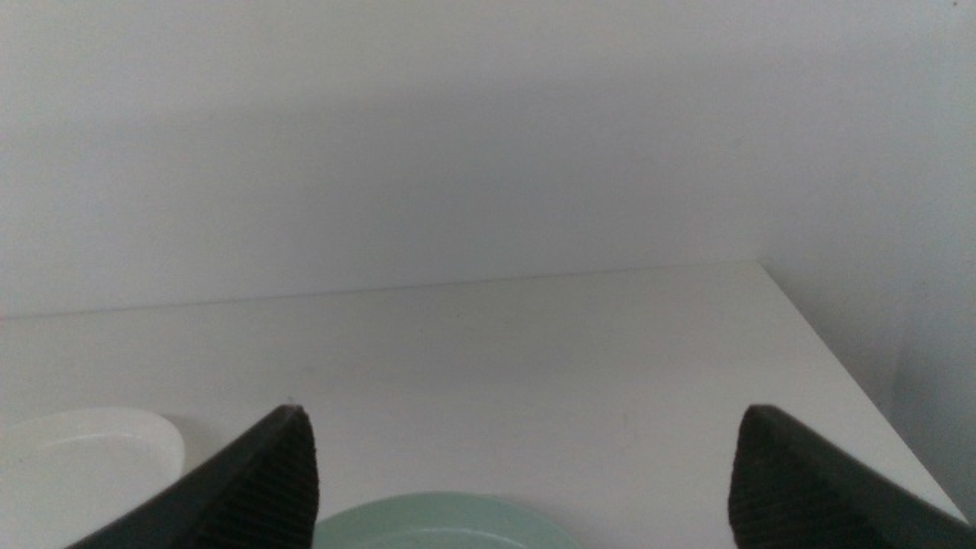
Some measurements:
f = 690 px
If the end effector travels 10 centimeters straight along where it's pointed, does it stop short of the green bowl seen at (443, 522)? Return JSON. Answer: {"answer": true}
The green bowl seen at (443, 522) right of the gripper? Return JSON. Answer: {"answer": false}
